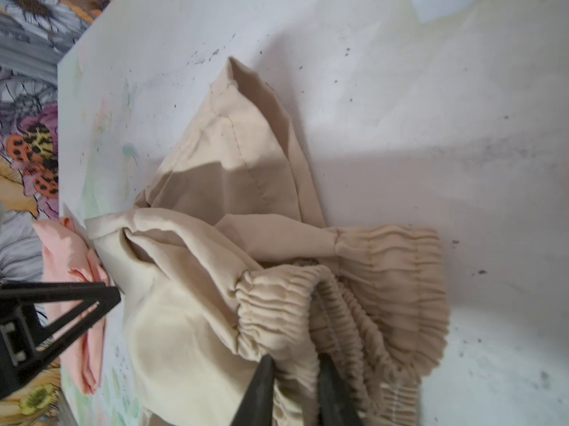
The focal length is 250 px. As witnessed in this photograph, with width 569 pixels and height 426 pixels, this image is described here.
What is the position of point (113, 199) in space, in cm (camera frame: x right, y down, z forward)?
(-24.2, -1.7, 36.3)

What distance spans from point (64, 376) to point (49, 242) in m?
0.32

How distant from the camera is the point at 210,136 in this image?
17.5 cm

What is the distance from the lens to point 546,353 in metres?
0.08

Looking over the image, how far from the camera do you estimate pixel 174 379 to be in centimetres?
15.2

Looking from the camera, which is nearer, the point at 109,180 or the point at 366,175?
the point at 366,175

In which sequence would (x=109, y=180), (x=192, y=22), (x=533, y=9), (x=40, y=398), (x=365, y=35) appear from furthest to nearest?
1. (x=40, y=398)
2. (x=109, y=180)
3. (x=192, y=22)
4. (x=365, y=35)
5. (x=533, y=9)

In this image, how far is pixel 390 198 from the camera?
119 millimetres

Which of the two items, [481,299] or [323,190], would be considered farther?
[323,190]

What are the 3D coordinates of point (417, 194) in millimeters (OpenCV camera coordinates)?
(62, -8, 111)

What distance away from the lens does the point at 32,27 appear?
0.48 metres

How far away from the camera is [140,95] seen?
0.995ft

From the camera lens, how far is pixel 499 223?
0.09 meters

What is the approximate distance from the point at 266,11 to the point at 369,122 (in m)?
0.11

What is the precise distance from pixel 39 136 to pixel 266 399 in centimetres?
78.1

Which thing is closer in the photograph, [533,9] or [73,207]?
[533,9]

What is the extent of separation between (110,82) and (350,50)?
0.37 metres

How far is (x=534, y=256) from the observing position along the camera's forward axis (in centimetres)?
8.6

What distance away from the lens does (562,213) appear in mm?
82

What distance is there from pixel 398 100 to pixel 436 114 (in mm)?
19

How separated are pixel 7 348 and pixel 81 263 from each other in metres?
0.24

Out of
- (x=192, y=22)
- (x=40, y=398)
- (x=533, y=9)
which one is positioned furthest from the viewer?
(x=40, y=398)

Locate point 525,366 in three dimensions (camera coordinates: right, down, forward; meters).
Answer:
(0.092, 0.055, 0.086)
